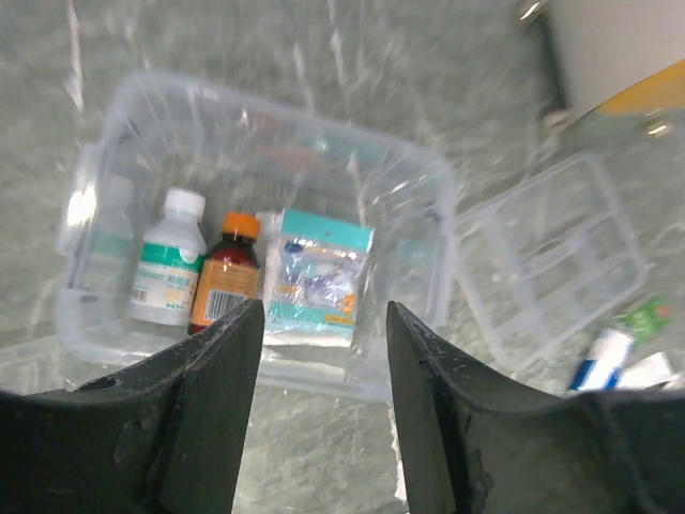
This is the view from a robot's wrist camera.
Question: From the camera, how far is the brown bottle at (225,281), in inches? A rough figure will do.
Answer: 12

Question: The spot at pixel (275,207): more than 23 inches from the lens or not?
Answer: no

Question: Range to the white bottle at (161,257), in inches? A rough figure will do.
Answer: 12

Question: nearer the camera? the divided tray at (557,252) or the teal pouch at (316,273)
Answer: teal pouch

